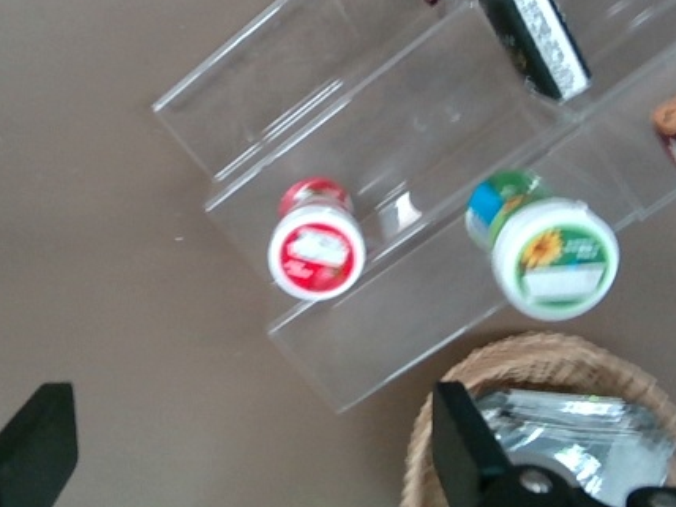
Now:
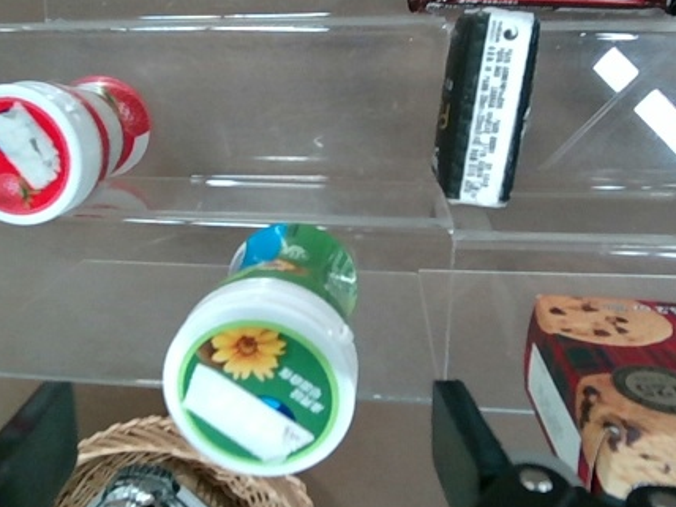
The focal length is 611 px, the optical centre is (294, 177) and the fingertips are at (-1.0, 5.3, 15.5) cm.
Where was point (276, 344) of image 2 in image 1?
[553, 239]
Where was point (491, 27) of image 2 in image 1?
out of view
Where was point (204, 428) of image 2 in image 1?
[547, 303]
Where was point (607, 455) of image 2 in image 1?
out of view
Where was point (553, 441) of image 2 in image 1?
out of view
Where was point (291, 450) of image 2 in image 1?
[596, 284]
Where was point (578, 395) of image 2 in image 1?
out of view
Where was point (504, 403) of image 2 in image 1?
out of view
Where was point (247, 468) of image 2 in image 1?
[578, 309]
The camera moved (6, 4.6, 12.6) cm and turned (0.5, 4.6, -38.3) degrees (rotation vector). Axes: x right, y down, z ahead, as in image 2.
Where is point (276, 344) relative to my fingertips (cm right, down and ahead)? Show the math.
Same point in image 1: (553, 239)
Lens distortion: small
With the camera's turn undone = (553, 239) rotated by (-0.5, -4.6, 38.3) degrees = (408, 371)
Disparity in x = 408 - 276 = 132 px
Pixels from centre = 408 - 294 = 114 px
Depth = (focal length * move right - pixels from centre * move ahead) / disparity = (611 * 6 - 114 * 12.6) / 132 = (3666 - 1436.4) / 132 = 2229.6 / 132 = 16.9 cm
Right of the camera = (x - centre x) * depth / focal length = (276 - 294) * 16.9 / 611 = -0.5 cm
Down from the camera = (y - centre y) * depth / focal length = (344 - 177) * 16.9 / 611 = 4.6 cm
Offset = (right, down, depth) - fingertips = (-0.5, 4.6, 16.9) - (-1.0, 5.3, 15.5) = (0.5, -0.7, 1.4) cm
Between the fingers? maybe
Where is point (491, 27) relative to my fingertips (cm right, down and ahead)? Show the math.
Same point in image 1: out of view, so can't triangulate
Estimated depth: about 22.5 cm
Right of the camera = (x - centre x) * depth / focal length = (491 - 294) * 22.5 / 611 = 7.3 cm
Down from the camera = (y - centre y) * depth / focal length = (27 - 177) * 22.5 / 611 = -5.5 cm
Offset = (right, down, depth) - fingertips = (7.3, -5.5, 22.5) - (-1.0, 5.3, 15.5) = (8.3, -10.8, 7.0) cm
Between the fingers? no
